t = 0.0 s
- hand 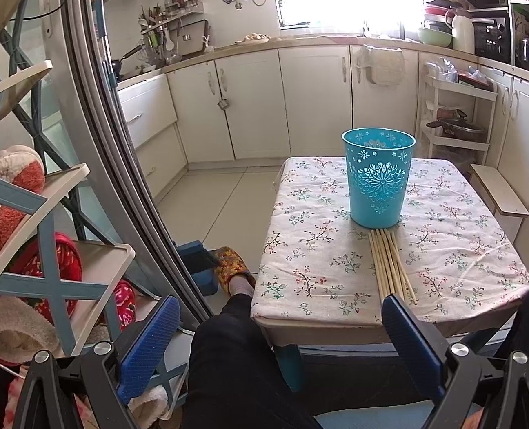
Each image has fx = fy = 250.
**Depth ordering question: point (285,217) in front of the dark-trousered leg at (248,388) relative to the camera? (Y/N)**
N.

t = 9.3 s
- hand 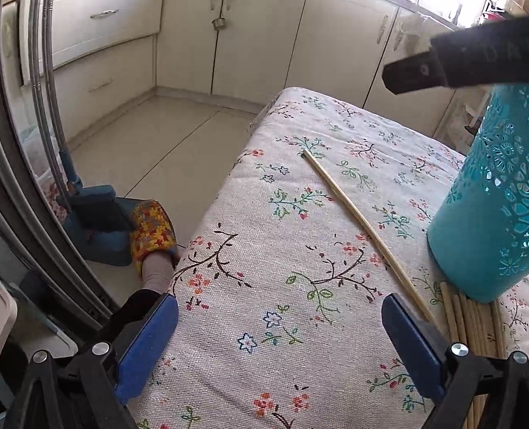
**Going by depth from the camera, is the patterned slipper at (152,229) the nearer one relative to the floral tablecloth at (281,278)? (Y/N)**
N.

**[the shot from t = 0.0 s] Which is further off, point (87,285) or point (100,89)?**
Point (100,89).

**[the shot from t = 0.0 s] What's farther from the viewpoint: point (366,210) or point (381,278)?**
Point (366,210).

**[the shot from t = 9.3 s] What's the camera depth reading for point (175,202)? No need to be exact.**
30 inches.

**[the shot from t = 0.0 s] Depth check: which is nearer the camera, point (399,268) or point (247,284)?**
Point (399,268).

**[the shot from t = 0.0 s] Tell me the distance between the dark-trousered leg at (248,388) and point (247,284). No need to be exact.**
21 inches.

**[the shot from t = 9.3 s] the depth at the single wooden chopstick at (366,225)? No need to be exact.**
7 inches.

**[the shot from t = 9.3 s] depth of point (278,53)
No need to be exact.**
37 inches.

